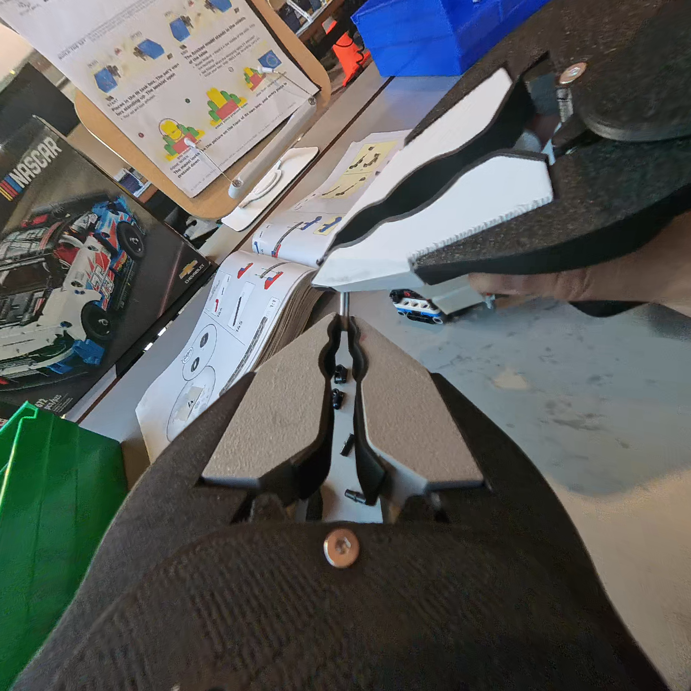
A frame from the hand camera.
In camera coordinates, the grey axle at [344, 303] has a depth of 5.7 inches.
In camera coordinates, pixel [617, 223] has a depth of 2.5 inches.
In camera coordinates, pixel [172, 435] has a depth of 11.8 inches.
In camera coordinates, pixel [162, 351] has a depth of 17.7 inches.
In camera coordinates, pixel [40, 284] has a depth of 16.7 inches.
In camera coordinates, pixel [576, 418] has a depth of 5.8 inches.
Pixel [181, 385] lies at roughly 13.7 inches from the camera.
